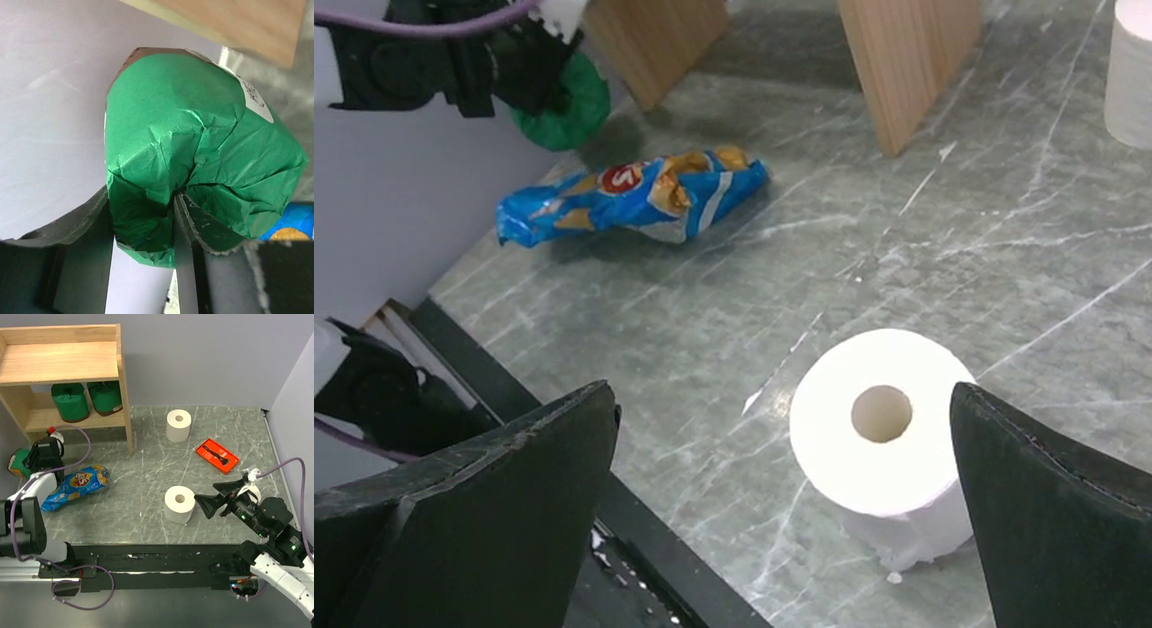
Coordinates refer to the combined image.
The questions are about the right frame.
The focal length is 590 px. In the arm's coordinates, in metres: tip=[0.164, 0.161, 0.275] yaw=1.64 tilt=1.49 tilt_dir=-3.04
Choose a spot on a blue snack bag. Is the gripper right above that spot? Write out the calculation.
Blue snack bag: at (634, 194)
Spot straight below the gripper: (951, 589)
Error right in the picture ≈ -0.224 m
Error up in the picture ≈ 0.330 m
Picture right, in the arm's axes = (cos(yaw), sin(yaw)) = (cos(1.64), sin(1.64)) = (-0.069, 0.998)
Picture up, in the arm's axes = (-sin(yaw), cos(yaw)) = (-0.998, -0.069)
Move = error right * picture right + error up * picture up = -0.224 * (-0.069, 0.998) + 0.330 * (-0.998, -0.069) = (-0.314, -0.246) m
New position = tip + move = (0.164, 0.161) + (-0.314, -0.246) = (-0.150, -0.085) m
Length of the move = sqrt((-0.314)^2 + (-0.246)^2) = 0.399 m
Lined up (within 0.02 m)? 0.399 >= 0.02, so no
